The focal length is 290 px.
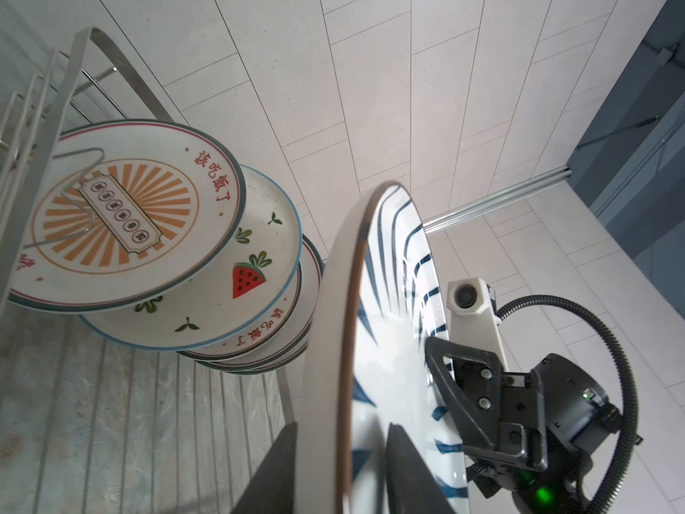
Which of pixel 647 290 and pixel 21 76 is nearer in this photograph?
pixel 21 76

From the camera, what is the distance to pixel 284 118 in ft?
1.725

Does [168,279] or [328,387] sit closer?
[328,387]

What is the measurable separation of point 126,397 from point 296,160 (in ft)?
1.534

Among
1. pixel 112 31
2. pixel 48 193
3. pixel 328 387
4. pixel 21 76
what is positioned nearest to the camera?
pixel 328 387

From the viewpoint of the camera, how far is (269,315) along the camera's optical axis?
1.080 feet

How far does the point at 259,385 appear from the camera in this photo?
54.7 centimetres

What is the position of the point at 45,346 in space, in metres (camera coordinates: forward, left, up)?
(0.216, 0.232, -0.065)

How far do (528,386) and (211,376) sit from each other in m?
0.392

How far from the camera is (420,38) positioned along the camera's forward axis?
19.32 inches

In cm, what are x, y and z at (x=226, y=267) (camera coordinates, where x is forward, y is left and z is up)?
(27.1, 11.1, -1.0)

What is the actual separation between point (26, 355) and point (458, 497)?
318mm

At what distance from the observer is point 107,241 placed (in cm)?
20.9

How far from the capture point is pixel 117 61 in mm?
264

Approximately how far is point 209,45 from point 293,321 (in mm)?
381

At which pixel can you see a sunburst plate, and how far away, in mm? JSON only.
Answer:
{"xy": [156, 249], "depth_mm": 212}

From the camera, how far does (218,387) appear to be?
41.3 cm

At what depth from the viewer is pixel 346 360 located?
0.066 m

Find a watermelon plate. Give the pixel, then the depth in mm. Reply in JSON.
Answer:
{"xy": [249, 275], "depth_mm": 268}
